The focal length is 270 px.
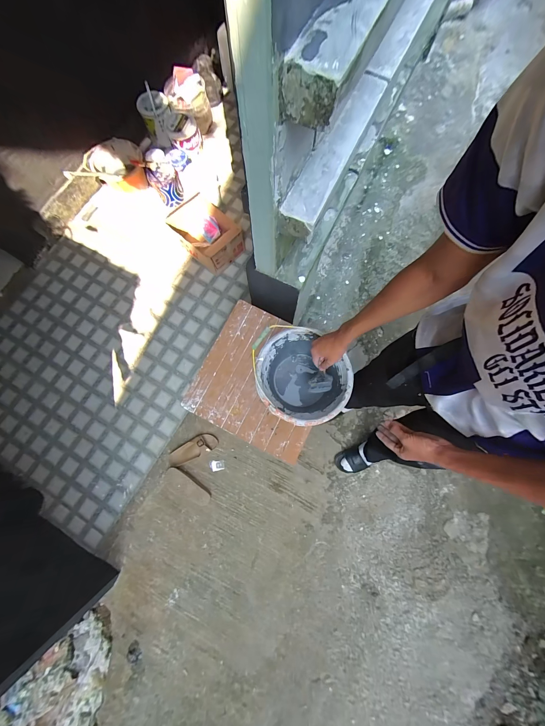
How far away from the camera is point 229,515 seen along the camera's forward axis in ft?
4.280

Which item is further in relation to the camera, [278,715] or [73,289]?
[73,289]

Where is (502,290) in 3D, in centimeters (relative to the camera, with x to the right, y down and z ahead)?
(25.8, -8.0, 29.9)

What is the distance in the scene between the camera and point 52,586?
1.052m

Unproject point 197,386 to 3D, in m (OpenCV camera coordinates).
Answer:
(-0.269, 0.085, 0.968)

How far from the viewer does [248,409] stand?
0.950 metres

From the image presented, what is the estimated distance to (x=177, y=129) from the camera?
1512 millimetres

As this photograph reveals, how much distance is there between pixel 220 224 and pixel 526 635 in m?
2.427

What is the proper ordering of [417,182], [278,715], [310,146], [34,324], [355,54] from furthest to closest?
[417,182] > [34,324] > [278,715] > [310,146] > [355,54]

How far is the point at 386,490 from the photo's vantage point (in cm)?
131.8

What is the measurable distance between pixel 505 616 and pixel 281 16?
81.48 inches

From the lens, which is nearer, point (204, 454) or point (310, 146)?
point (310, 146)

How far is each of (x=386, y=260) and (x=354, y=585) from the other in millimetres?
1687

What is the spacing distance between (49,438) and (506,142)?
1.825m

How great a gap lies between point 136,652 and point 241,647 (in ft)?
1.553

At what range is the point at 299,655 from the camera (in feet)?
3.925

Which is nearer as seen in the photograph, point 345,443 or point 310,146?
point 310,146

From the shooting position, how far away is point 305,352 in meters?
0.975

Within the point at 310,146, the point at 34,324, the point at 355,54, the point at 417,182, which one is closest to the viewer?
the point at 355,54

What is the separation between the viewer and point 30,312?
4.906ft

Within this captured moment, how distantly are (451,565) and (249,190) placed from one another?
1.704m

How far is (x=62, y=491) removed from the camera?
1308 mm

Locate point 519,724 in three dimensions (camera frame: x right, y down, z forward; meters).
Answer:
(1.004, 1.472, 1.093)
